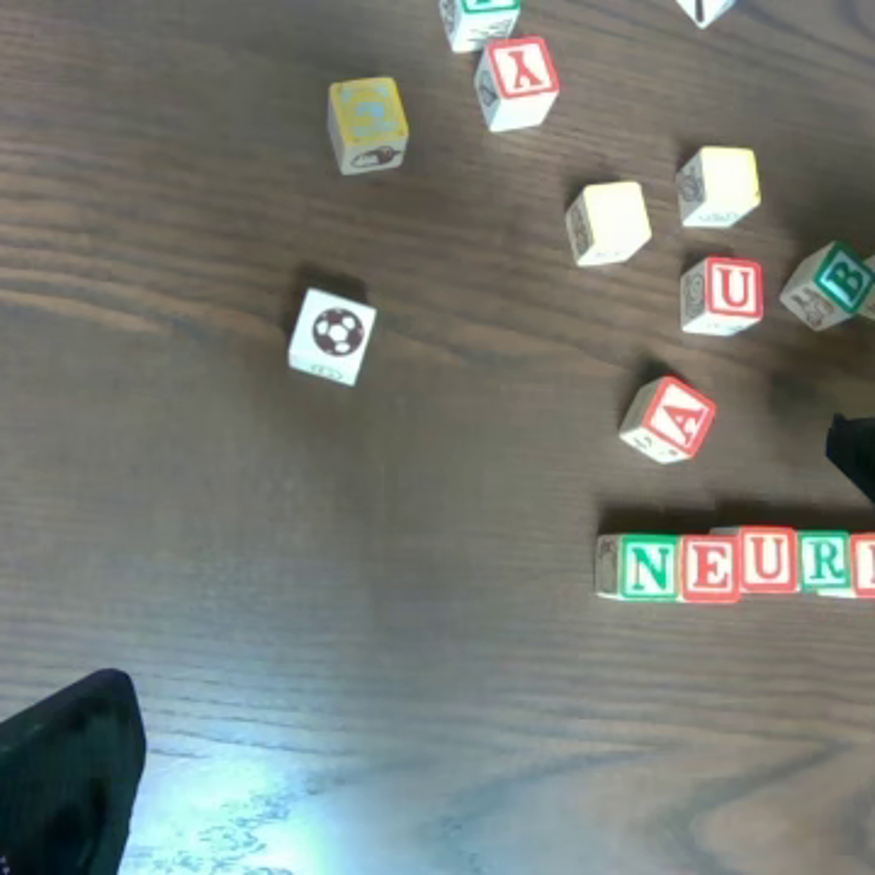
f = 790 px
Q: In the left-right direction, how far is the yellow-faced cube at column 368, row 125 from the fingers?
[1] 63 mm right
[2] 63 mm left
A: [2]
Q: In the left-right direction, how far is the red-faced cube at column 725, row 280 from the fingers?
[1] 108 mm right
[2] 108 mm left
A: [1]
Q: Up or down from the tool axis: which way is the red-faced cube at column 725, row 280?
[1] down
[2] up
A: [1]
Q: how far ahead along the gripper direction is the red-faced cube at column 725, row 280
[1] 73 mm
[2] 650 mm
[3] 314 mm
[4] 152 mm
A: [3]
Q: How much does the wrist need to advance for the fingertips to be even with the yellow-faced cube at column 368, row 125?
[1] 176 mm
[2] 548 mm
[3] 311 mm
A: [3]
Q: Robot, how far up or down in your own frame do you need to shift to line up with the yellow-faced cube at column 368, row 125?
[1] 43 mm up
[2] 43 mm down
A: [1]
